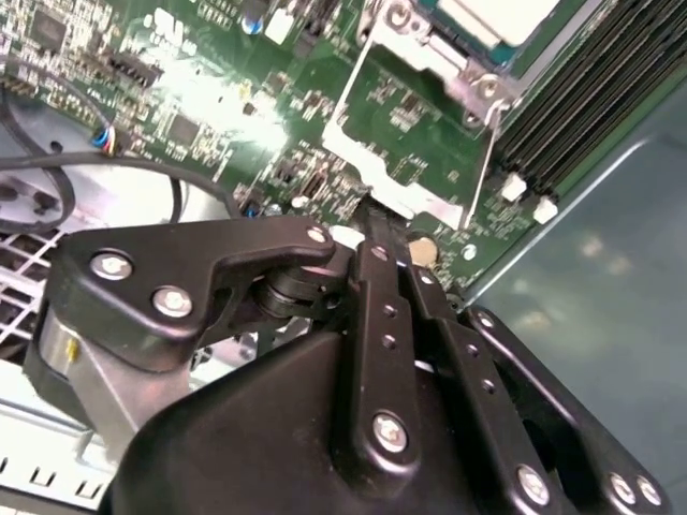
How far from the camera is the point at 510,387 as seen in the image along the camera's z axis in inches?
4.16

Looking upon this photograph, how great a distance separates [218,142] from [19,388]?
122 millimetres

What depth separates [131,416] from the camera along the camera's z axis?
0.06 meters

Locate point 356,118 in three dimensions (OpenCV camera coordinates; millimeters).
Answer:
(7, -58, 182)

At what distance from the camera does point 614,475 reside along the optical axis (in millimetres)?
81

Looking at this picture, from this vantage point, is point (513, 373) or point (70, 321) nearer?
point (70, 321)

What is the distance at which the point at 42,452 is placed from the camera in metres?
0.17

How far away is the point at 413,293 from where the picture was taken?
11.9 cm

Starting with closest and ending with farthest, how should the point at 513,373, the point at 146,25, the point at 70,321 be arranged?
the point at 70,321, the point at 513,373, the point at 146,25

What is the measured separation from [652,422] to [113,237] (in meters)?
0.15

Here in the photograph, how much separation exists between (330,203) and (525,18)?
0.11m

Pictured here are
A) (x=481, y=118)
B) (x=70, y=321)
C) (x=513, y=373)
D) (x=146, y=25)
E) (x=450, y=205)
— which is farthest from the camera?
(x=450, y=205)

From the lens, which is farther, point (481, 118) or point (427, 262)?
point (427, 262)

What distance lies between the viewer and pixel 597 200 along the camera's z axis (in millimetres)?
188

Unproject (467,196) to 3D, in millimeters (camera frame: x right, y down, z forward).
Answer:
(60, -28, 203)

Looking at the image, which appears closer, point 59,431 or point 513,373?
point 513,373

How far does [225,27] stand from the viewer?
16.2 cm

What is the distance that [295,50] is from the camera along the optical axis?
5.94 inches

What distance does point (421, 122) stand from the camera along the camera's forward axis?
183 millimetres

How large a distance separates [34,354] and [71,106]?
141 millimetres

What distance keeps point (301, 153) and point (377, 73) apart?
4.7 cm

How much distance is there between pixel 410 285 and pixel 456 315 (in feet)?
0.05

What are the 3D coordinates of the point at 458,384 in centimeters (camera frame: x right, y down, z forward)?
(2.3, 2.5, 8.4)
